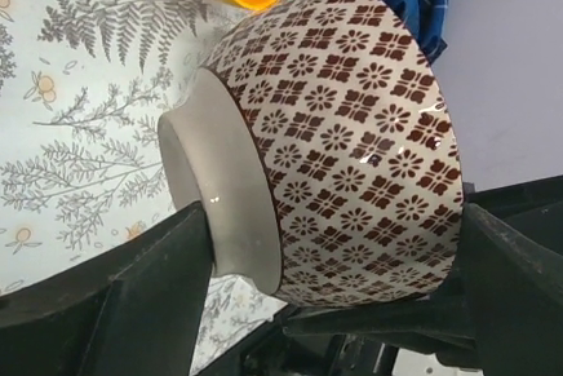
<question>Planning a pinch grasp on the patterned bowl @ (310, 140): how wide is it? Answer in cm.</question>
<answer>6.8 centimetres</answer>
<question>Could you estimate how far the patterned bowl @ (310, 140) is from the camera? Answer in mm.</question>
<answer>123 millimetres</answer>
